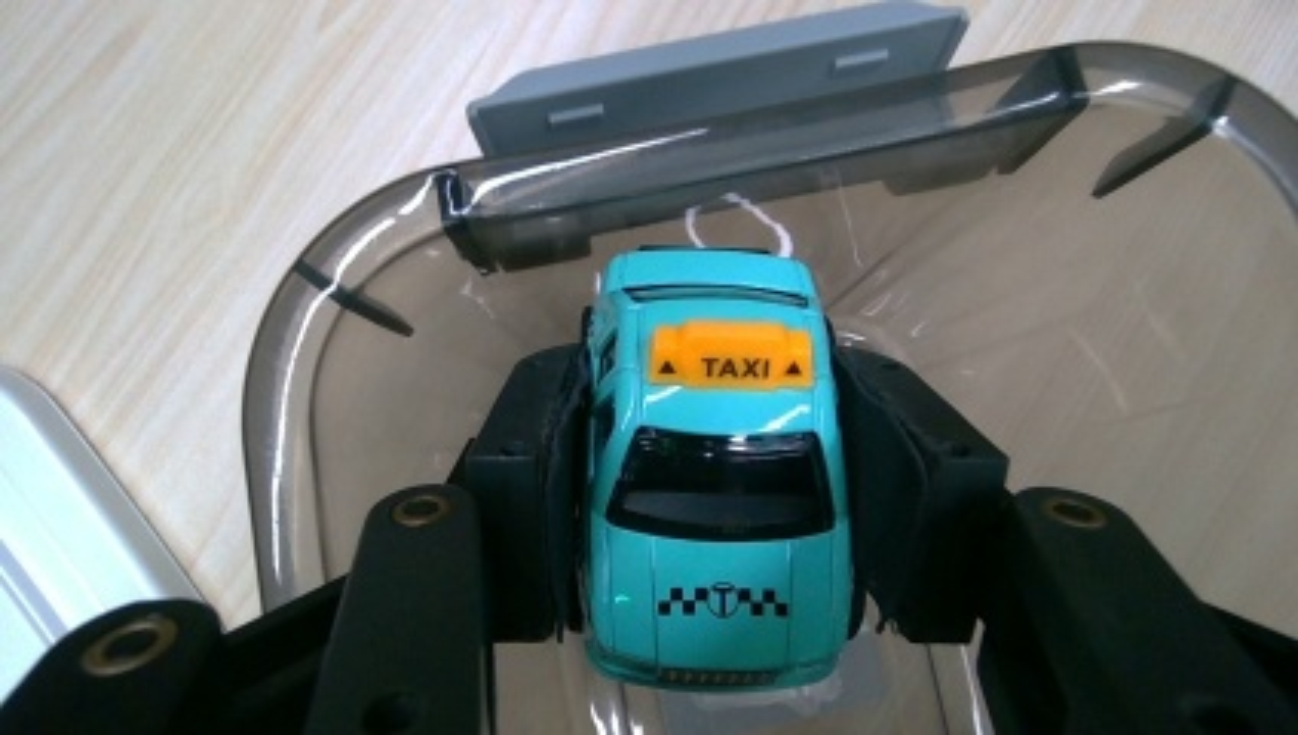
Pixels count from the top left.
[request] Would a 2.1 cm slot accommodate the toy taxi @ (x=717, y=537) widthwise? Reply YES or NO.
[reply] NO.
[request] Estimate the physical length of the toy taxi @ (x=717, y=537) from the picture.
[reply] Around 6.8 cm.
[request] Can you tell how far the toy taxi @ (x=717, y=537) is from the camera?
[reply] Around 8.6 cm.
